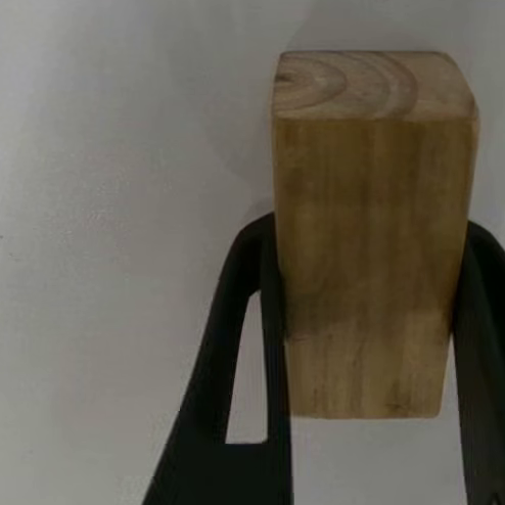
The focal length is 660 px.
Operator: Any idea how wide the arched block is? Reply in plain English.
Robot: The width of the arched block is 2.9 cm.
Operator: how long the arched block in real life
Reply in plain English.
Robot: The true length of the arched block, not its pixel size, is 6.5 cm.
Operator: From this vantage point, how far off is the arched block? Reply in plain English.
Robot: The distance from the camera to the arched block is 10.0 cm.
